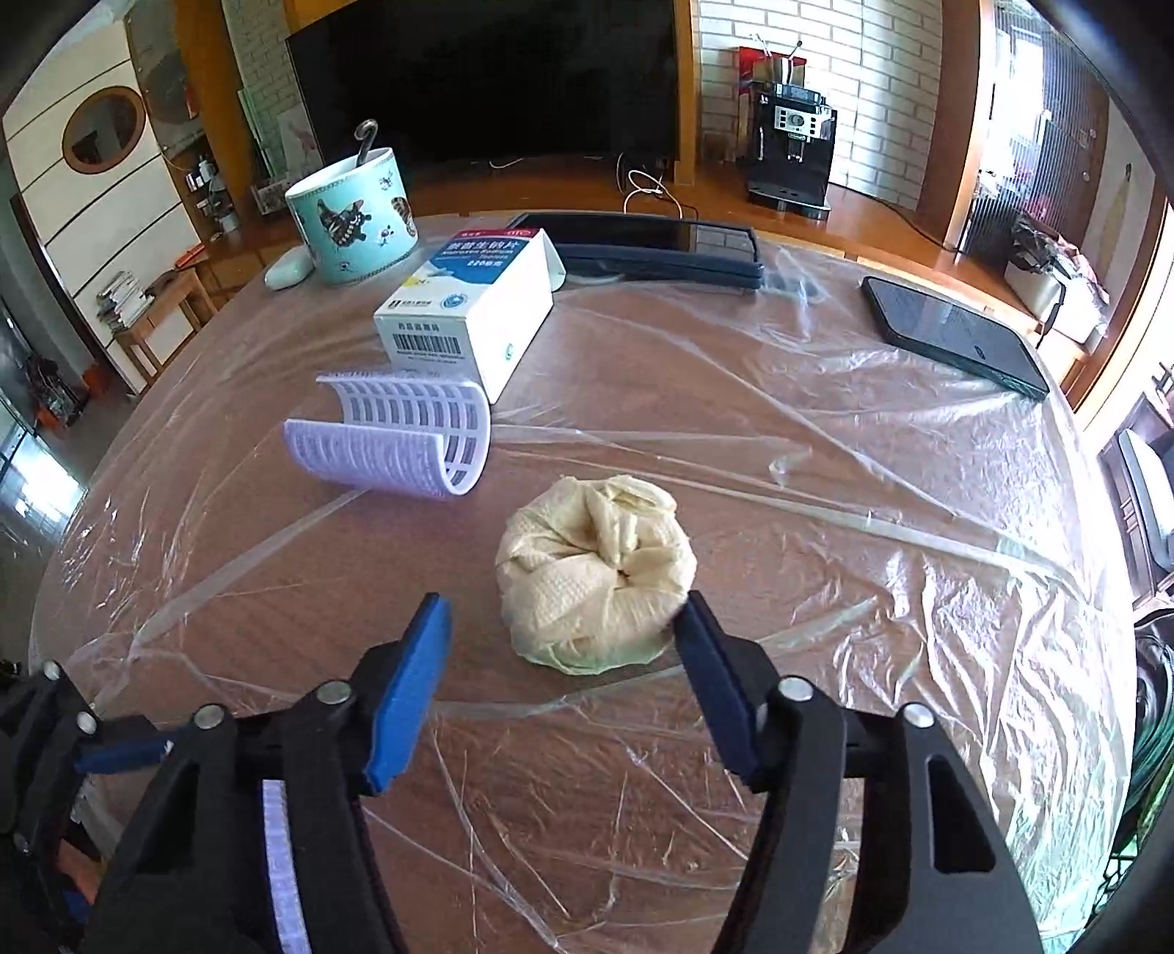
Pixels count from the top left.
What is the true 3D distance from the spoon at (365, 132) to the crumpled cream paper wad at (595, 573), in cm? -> 27.4 centimetres
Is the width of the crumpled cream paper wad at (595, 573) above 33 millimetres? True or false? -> true
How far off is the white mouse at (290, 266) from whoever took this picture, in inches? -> 11.3 inches
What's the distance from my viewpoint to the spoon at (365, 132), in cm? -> 18.3 centimetres
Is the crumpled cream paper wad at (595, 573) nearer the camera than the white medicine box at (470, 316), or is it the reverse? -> the crumpled cream paper wad
